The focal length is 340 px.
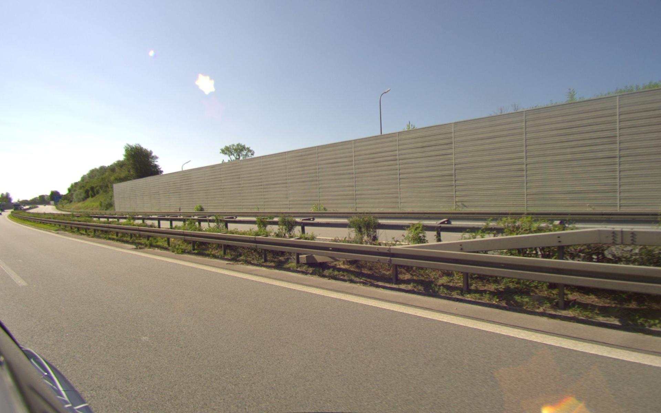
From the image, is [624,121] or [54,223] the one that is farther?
[54,223]

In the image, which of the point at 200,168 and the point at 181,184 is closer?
the point at 200,168

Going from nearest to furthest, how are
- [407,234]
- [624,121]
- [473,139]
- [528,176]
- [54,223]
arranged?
1. [407,234]
2. [624,121]
3. [528,176]
4. [473,139]
5. [54,223]

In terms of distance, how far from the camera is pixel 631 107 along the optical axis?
16274 millimetres

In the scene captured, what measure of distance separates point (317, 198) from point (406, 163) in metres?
8.96

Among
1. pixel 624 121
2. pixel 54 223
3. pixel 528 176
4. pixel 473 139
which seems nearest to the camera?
pixel 624 121

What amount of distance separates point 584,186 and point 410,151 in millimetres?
10048

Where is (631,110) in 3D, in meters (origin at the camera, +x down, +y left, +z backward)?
(-4.36, -14.50, -16.25)

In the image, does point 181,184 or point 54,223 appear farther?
point 181,184

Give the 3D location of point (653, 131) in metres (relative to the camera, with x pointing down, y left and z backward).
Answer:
(-3.31, -15.10, -15.81)

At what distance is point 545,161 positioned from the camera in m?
18.6

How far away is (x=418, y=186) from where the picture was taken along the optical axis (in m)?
23.6

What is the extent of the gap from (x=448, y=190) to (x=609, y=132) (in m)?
8.42

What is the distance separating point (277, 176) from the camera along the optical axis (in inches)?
1326

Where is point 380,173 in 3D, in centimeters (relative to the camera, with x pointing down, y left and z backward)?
(-226, -413, -2561)

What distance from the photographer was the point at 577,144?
17.7 meters

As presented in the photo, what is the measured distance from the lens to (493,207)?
20.5 metres

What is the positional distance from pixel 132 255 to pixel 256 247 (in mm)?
5791

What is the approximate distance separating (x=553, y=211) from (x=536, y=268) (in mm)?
16757

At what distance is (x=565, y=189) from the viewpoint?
59.4 feet

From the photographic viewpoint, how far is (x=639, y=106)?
1612cm

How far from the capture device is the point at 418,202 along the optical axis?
2357 cm

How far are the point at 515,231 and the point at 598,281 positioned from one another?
4.25 feet
